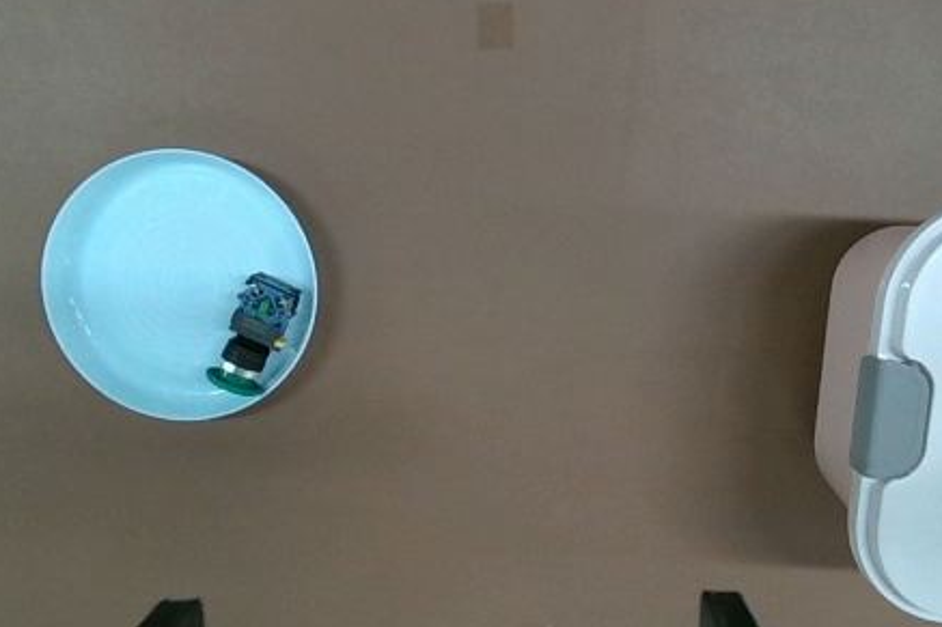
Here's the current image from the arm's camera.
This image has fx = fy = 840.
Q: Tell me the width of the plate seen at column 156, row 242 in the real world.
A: Approximately 18.4 centimetres.
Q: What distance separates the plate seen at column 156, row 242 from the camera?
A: It's about 57.2 centimetres away.
